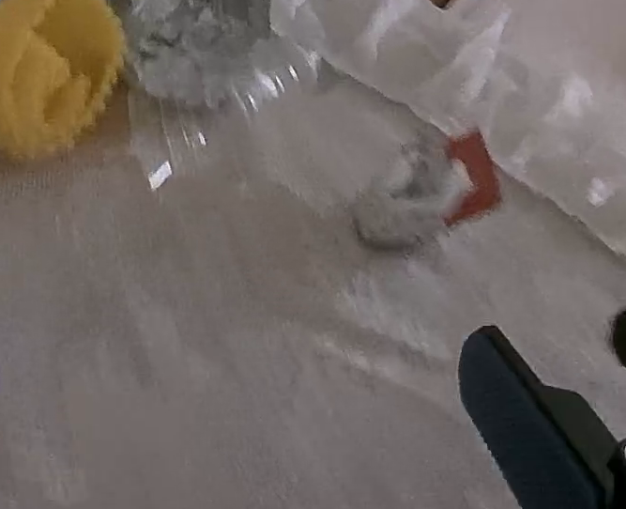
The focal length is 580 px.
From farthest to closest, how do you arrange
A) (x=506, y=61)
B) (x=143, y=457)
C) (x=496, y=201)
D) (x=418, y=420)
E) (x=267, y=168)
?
(x=506, y=61)
(x=267, y=168)
(x=496, y=201)
(x=418, y=420)
(x=143, y=457)

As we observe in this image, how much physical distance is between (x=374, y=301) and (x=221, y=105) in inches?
4.99

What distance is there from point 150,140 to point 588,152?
23.3 centimetres

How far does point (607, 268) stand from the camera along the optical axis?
264 mm

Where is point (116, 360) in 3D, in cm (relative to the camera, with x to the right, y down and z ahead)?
(-7.6, 4.3, 21.7)

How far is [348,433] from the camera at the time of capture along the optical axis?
0.216 meters

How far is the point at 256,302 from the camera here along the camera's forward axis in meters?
0.237

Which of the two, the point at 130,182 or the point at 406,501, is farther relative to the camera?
the point at 130,182

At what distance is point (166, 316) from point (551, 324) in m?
0.169

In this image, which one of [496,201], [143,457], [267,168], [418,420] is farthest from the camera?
[267,168]

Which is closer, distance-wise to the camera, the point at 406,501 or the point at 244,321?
the point at 406,501

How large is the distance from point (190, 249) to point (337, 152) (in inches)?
3.42

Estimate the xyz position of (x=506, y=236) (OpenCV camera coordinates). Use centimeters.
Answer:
(9.3, -0.7, 26.6)

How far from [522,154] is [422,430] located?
153mm

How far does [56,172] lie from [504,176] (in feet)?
0.728

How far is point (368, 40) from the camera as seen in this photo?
31.2 cm

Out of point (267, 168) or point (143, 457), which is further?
point (267, 168)

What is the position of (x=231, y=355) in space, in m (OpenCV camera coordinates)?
(-0.031, 0.040, 0.225)

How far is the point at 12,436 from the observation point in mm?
195

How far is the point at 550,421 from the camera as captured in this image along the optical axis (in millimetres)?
85

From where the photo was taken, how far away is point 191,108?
282mm

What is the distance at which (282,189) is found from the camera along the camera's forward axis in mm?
265

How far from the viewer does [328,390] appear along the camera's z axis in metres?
0.223
